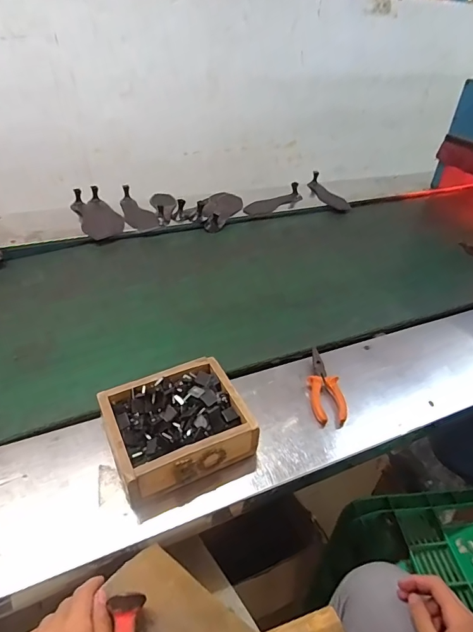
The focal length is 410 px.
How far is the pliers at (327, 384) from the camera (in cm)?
66.4
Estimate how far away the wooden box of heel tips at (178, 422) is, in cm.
56.4
